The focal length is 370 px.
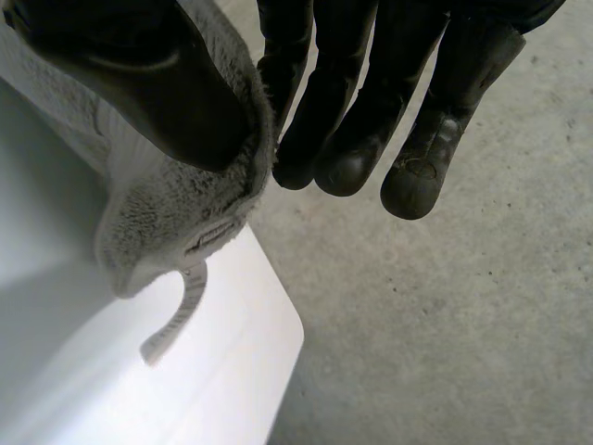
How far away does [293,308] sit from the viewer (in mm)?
774

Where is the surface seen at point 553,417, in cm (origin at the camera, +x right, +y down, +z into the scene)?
(51.7, 39.4, 71.9)

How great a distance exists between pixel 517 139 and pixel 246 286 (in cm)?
54.5

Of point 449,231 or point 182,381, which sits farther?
point 449,231

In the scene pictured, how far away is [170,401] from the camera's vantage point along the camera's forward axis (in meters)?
0.419

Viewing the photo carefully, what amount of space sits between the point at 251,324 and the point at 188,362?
16.9 centimetres

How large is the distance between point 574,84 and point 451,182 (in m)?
0.242

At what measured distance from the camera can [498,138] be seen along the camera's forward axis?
640 mm

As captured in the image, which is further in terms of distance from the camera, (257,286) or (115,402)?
(257,286)

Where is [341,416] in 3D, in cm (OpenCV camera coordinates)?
(11.0, 44.9, 82.6)

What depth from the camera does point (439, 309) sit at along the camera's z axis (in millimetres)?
724

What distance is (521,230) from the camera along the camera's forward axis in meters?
0.660

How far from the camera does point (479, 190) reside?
26.16 inches

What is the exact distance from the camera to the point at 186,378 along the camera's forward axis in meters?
0.452

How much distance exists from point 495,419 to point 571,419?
0.135 meters

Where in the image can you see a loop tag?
(181, 320)

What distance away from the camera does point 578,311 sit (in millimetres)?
666
